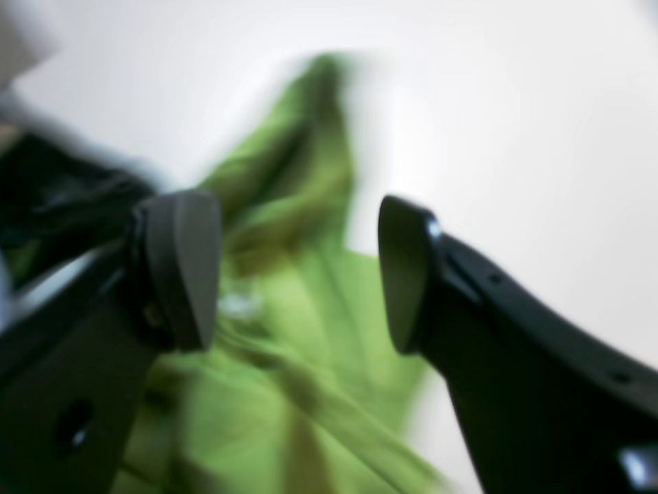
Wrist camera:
What is the depth separation between the spot at pixel (426,398) and the spot at pixel (585,245), the farther of the two?
[A] 89 millimeters [B] 159 millimeters
A
What is the depth separation between the spot at pixel (168,169) and the spot at pixel (432,50), the farther of the two?
[A] 95 millimeters [B] 197 millimeters
A
What is the depth separation between the spot at pixel (422,193) and the spot at pixel (579,40), the farther of the two?
[A] 107 millimeters [B] 225 millimeters [C] 51 millimeters [D] 24 millimeters
A
Work out how far the spot at pixel (593,142) is from the camera's viewpoint.
[A] 350 millimeters [B] 517 millimeters
A
How far from the spot at pixel (168,169) is the spot at pixel (579,40)?
[A] 282 millimeters [B] 408 millimeters
B
How much is the distance from the spot at pixel (585,245) to the spot at pixel (593,142)?
[A] 101 millimeters [B] 177 millimeters
A
How far is the spot at pixel (426,398) to the spot at pixel (432,50)?
[A] 563 millimeters [B] 1176 millimeters [C] 270 millimeters [D] 129 millimeters
C
